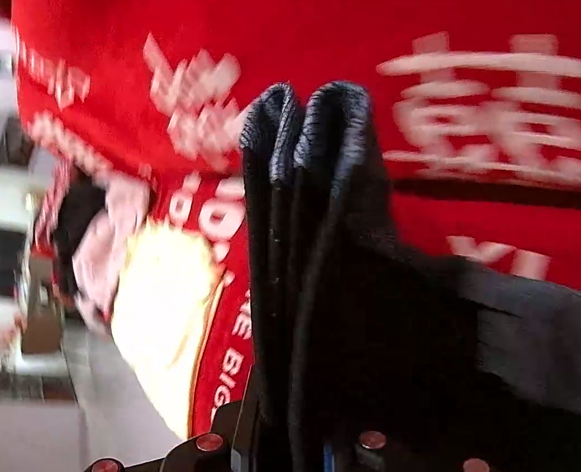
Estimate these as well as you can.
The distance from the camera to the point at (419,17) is 18 centimeters.
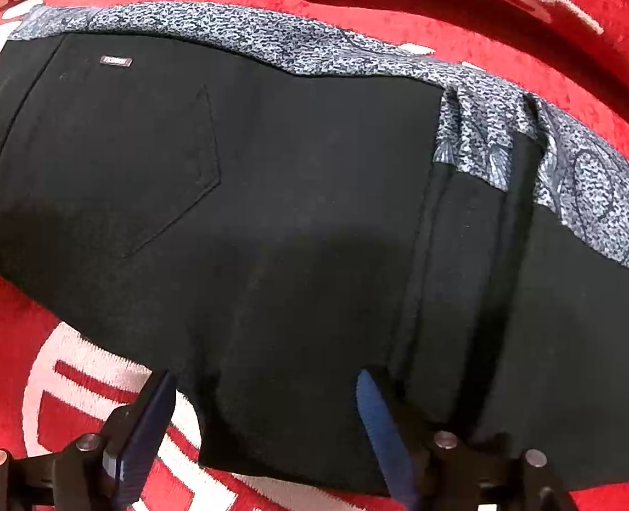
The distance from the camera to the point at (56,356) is 14 centimeters.
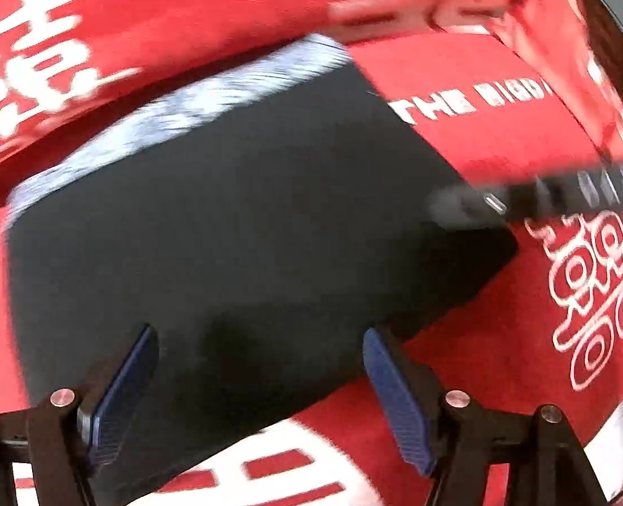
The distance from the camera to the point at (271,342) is 16 centimeters.
